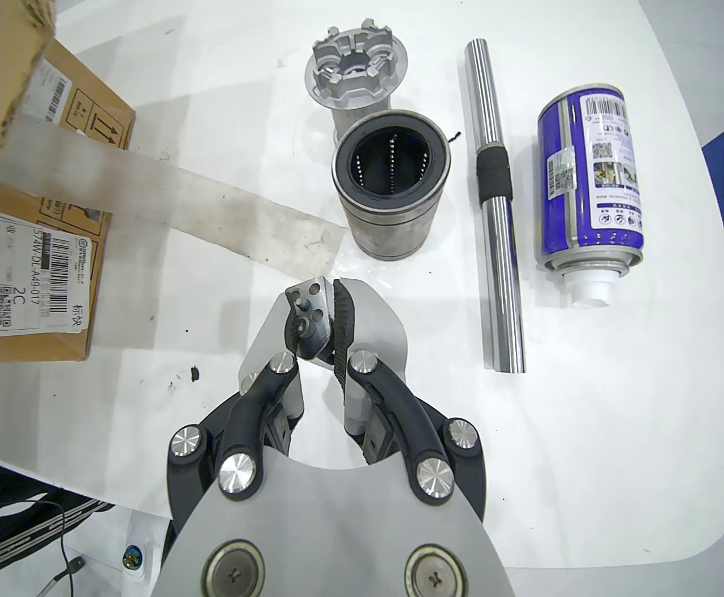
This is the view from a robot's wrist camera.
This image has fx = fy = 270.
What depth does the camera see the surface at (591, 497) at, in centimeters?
~13.3 centimeters

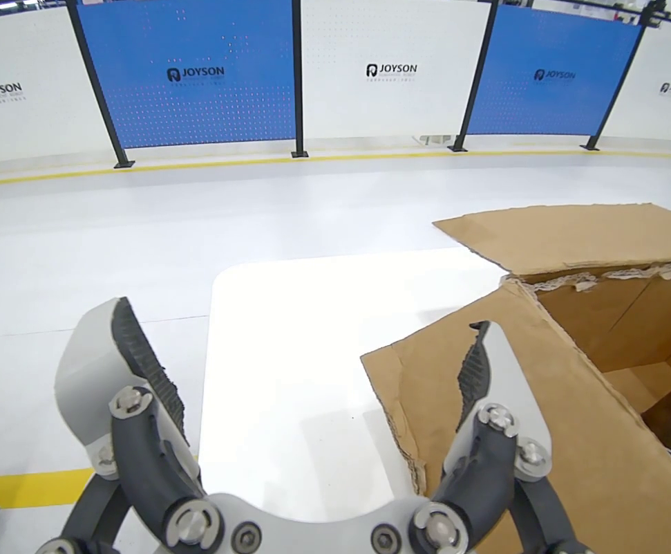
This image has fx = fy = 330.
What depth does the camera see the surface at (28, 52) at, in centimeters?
~203.5 centimeters

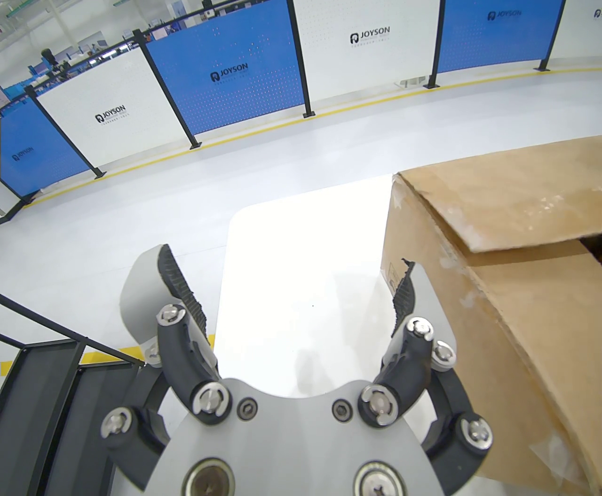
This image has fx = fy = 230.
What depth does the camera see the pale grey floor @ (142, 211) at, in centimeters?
~201.5 centimeters

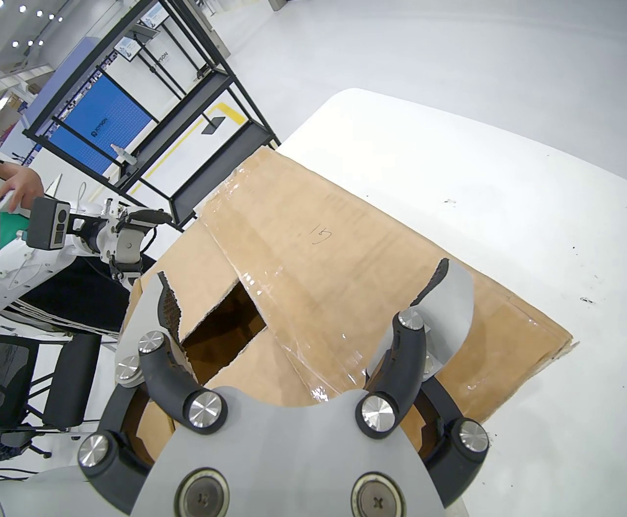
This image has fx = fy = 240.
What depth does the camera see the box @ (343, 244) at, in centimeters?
~15.9 centimeters

